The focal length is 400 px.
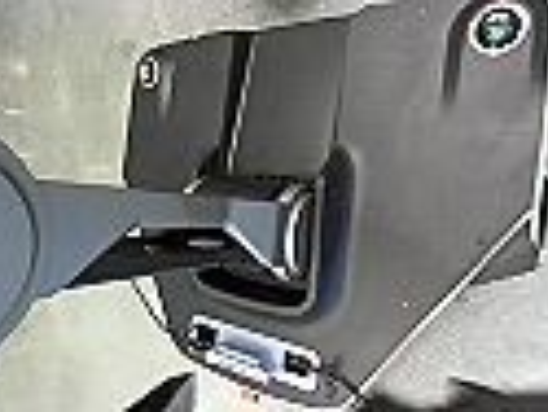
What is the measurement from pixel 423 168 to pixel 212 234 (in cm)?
25.1

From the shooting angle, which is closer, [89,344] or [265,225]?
[265,225]

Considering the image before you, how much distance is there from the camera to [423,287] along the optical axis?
44.8 centimetres

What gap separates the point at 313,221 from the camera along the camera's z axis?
18.94 inches

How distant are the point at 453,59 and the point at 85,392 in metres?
1.646

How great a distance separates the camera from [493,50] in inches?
16.81

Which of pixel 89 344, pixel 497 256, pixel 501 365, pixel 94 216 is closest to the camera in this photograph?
pixel 94 216

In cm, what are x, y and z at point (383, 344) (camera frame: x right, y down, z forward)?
(12.8, 16.2, 46.5)

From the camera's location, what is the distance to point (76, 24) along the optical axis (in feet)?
3.930

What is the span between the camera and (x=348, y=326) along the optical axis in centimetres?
48.7

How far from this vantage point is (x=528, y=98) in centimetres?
41.4

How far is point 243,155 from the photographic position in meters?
0.633

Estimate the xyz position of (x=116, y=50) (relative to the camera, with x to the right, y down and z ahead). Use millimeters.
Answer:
(-450, -445, 1120)

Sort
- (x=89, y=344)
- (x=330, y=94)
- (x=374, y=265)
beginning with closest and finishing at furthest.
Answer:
1. (x=374, y=265)
2. (x=330, y=94)
3. (x=89, y=344)

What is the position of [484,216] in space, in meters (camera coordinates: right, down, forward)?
(0.224, 0.012, 0.426)

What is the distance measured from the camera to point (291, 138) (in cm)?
58.4

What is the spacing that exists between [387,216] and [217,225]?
208 millimetres

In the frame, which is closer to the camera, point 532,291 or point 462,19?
point 462,19

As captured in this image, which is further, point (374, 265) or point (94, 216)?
point (374, 265)

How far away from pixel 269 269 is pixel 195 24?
749 mm

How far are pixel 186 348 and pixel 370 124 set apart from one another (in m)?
0.440

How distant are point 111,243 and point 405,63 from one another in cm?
39.3

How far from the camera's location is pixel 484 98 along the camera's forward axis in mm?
434
